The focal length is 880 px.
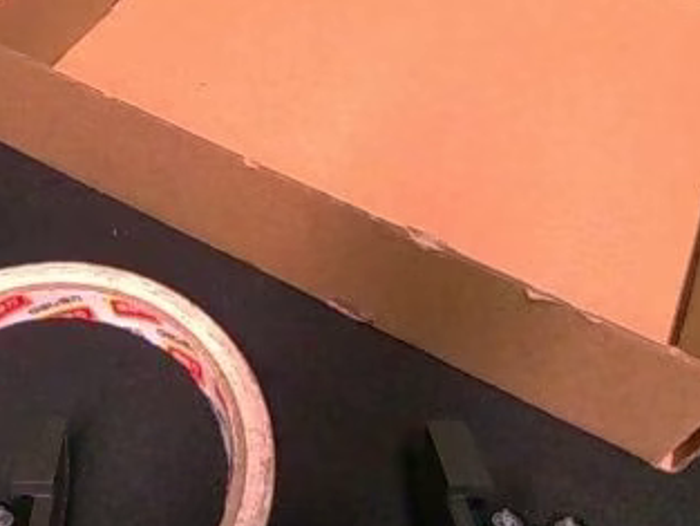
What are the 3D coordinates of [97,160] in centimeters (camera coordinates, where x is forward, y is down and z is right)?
(22.1, -2.6, -6.5)

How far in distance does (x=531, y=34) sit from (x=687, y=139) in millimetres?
60

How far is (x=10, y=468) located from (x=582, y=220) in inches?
6.46

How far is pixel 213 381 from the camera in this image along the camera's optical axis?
197 millimetres

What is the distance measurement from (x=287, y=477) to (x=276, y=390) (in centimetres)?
2.1

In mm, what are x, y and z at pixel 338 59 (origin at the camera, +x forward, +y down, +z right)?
(279, -65, -4)

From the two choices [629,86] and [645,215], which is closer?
[645,215]

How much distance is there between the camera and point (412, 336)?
218mm

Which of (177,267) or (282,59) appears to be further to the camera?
(282,59)

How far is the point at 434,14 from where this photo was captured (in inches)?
11.86

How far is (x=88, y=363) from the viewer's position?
20.2cm

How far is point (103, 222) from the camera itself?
8.87 inches

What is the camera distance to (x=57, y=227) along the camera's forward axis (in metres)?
0.22

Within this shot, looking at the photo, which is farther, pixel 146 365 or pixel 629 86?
pixel 629 86

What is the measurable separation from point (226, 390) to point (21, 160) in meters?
0.09

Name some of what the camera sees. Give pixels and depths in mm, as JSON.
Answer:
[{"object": "brown box", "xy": [343, 224], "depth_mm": 198}, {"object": "white tape", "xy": [83, 303], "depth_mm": 205}]

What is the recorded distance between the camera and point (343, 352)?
0.22 meters

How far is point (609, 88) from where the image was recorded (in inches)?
11.53
